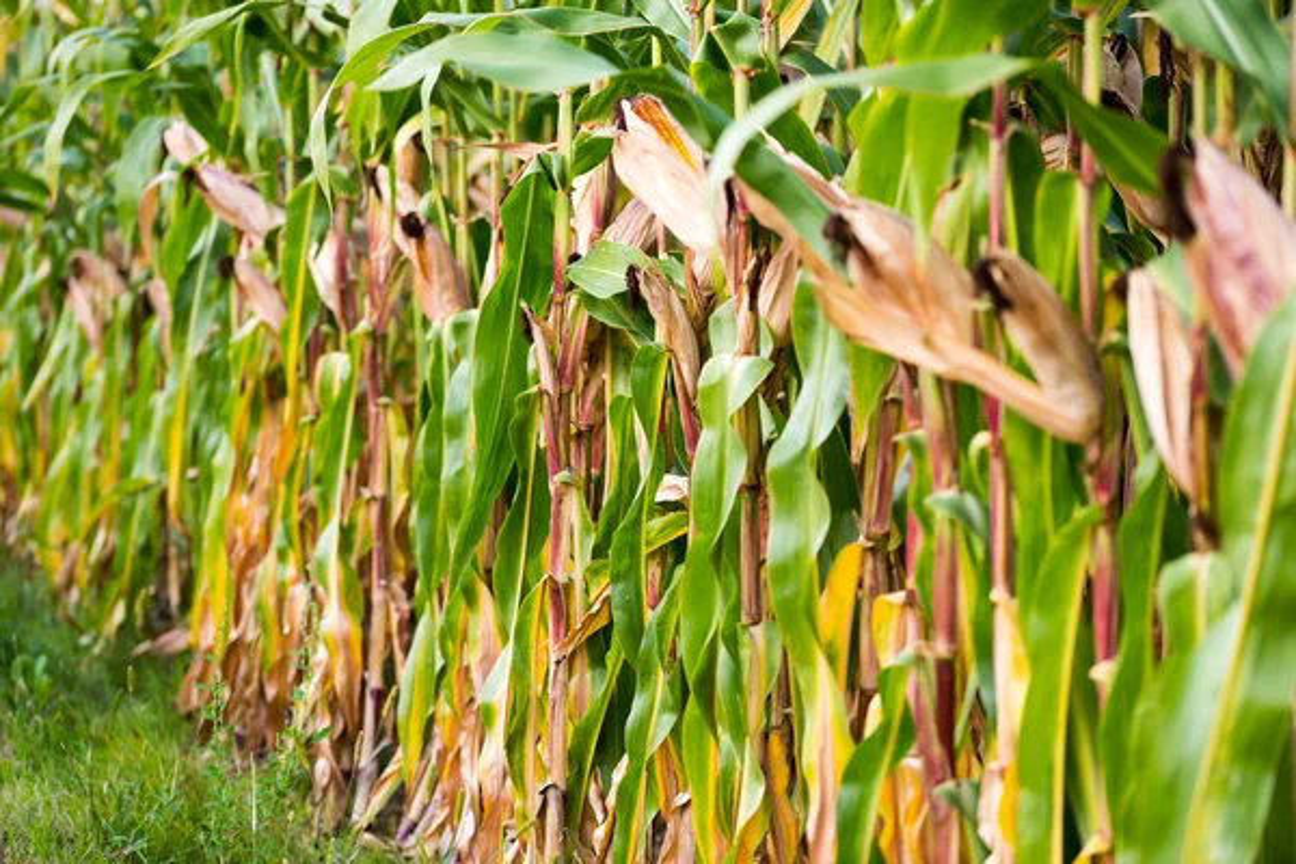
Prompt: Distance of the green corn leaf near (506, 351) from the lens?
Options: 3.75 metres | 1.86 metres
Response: 1.86 metres

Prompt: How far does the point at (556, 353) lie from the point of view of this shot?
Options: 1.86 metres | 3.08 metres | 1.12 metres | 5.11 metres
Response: 1.86 metres

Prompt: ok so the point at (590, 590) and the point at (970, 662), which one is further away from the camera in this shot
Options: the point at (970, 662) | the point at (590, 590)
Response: the point at (590, 590)

